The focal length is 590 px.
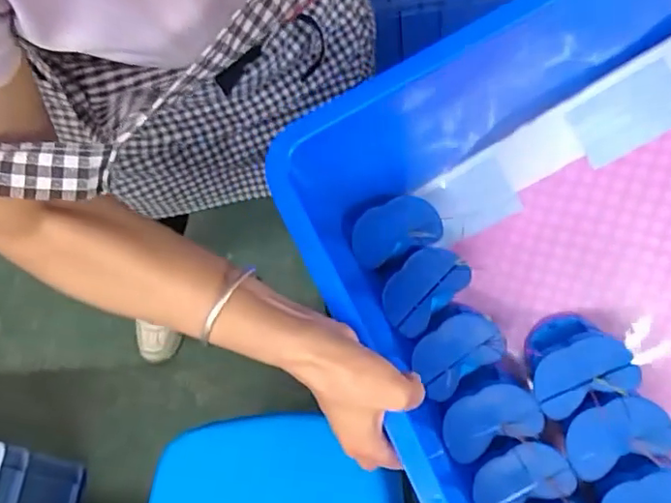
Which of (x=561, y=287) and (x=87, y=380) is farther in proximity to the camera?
(x=87, y=380)

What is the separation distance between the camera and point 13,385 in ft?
3.880

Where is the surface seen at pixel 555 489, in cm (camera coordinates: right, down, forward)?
(20.3, 22.1, 53.9)

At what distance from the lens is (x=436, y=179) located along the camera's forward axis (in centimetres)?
68.6

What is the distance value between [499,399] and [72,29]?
0.490 meters

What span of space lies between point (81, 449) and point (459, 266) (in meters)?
0.899

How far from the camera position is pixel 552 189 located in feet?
2.094

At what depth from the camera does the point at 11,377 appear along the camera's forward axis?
1.185 meters

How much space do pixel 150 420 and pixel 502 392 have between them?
84.1 cm

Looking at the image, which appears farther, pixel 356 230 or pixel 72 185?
pixel 356 230

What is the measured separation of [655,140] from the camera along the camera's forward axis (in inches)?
23.43

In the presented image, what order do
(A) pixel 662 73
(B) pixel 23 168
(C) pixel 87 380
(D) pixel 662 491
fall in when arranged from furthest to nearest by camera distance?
(C) pixel 87 380, (A) pixel 662 73, (D) pixel 662 491, (B) pixel 23 168

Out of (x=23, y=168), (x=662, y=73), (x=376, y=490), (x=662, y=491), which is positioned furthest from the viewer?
(x=376, y=490)

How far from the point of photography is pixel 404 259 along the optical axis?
61.9cm

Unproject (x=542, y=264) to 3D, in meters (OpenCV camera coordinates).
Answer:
(0.228, 0.014, 0.640)

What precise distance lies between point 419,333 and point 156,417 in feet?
2.571

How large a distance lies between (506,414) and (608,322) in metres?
0.153

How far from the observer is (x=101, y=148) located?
0.249 metres

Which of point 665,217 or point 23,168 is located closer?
point 23,168

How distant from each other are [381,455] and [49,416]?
0.976 metres

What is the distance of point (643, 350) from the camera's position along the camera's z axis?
0.600 m

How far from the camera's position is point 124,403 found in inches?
47.26

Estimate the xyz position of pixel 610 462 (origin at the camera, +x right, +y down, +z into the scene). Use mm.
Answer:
(255, 196, 538)
